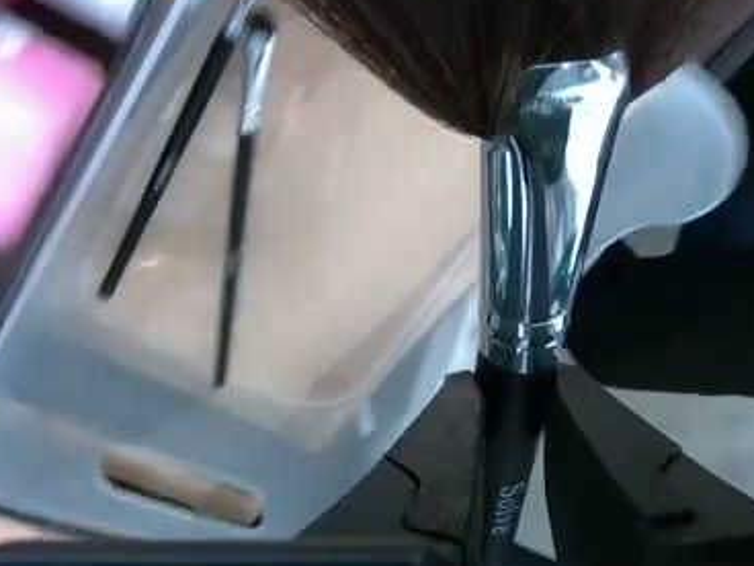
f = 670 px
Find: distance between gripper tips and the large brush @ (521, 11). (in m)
0.061
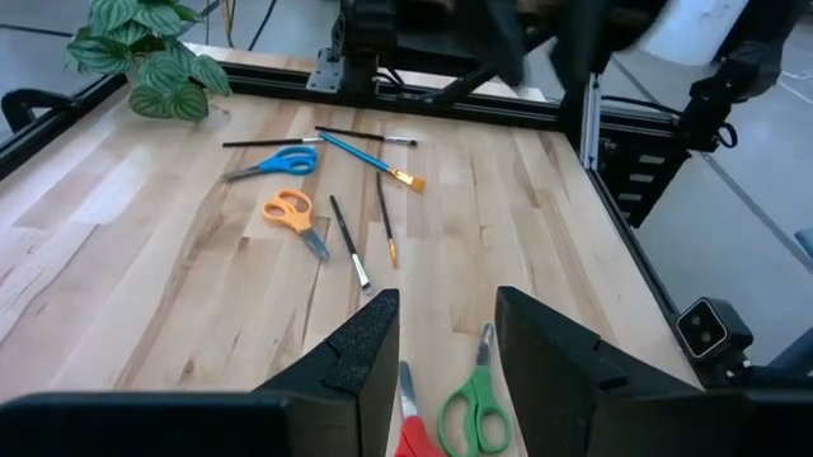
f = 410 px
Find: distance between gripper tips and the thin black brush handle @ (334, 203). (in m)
0.396
